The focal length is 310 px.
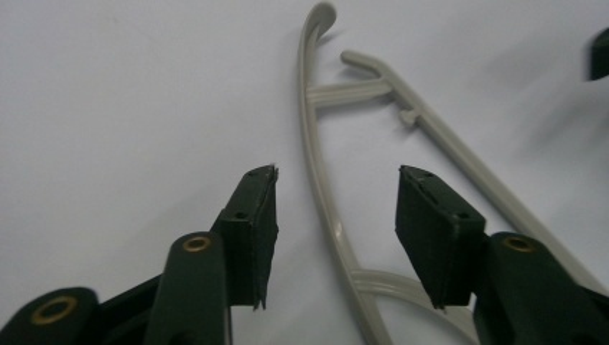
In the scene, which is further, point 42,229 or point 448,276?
point 42,229

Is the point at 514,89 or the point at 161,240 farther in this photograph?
the point at 514,89

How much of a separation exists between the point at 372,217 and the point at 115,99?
16.8cm

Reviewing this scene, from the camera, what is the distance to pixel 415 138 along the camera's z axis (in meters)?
0.178

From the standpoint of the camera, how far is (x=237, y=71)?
0.203 meters

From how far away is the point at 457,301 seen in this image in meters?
0.077

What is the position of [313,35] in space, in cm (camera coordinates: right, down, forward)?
(0.6, -9.6, 21.8)

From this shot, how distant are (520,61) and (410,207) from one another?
0.183 m

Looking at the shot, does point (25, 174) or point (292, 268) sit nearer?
point (292, 268)

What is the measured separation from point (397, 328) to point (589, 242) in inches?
4.12

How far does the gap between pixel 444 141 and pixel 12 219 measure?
229 millimetres

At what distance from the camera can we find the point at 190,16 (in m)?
0.230

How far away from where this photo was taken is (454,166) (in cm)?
17.0

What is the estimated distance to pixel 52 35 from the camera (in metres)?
0.219

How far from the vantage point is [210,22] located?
0.742 ft

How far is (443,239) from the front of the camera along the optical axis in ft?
0.247

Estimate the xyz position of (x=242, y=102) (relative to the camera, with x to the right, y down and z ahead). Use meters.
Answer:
(-0.038, -0.042, 0.190)

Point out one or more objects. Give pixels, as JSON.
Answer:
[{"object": "hanger", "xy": [309, 108]}]
